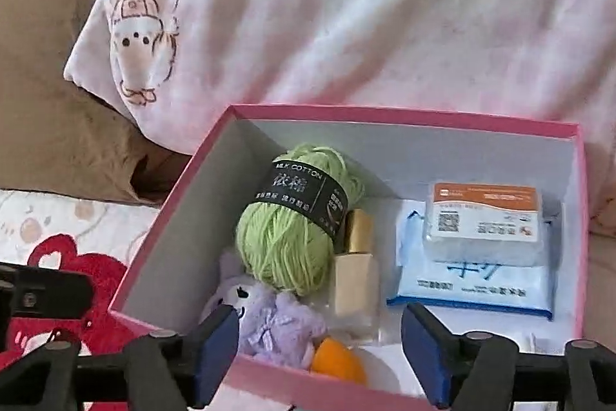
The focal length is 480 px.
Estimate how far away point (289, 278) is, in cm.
34.4
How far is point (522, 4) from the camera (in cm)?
29.2
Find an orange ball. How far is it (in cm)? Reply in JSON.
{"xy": [336, 361], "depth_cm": 31.0}
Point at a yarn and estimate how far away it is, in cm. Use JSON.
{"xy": [282, 248], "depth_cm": 34.1}
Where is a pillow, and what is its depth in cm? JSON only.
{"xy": [6, 119], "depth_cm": 54.8}
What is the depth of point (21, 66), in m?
0.519
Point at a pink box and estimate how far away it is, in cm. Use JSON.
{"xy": [400, 151], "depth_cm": 37.2}
